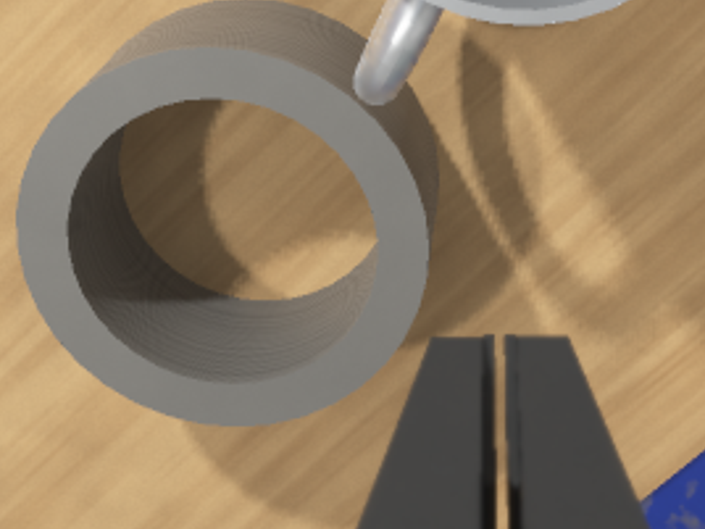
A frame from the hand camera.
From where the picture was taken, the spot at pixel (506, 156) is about 15 in away.
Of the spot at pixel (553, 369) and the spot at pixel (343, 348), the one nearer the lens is the spot at pixel (553, 369).
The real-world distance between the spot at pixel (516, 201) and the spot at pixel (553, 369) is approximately 10 in.
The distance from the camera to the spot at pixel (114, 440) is 17 in.
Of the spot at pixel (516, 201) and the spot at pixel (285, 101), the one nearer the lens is the spot at pixel (285, 101).
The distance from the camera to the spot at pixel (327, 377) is 14 in.
